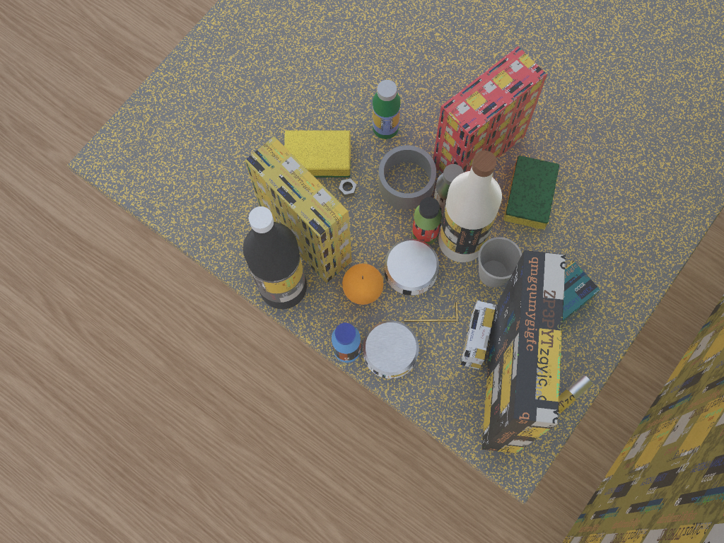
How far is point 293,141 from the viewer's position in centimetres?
145.1

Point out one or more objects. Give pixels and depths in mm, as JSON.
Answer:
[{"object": "box", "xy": [525, 354], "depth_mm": 1056}]

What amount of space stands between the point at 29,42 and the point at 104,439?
43.73 inches

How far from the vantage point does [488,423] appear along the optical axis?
1.275m

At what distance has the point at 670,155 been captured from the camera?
1.475 metres

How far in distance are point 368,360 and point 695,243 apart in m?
0.561

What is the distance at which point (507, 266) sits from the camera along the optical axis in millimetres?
1406

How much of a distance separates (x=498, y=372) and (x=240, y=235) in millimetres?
483

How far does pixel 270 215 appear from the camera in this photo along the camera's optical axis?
3.697 feet

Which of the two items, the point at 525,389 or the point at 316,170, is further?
the point at 316,170

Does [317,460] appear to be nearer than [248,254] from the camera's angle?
No

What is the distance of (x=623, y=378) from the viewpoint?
83.73 inches

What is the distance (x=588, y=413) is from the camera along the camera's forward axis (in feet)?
6.898

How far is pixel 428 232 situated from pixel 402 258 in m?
0.057

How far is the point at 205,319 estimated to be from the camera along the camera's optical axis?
85.87 inches

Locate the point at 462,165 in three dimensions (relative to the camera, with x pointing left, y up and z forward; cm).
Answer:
(-15.3, 16.3, 136.5)

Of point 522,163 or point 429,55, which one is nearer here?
point 522,163

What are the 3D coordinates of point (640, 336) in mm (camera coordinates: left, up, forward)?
(-673, -157, 2158)
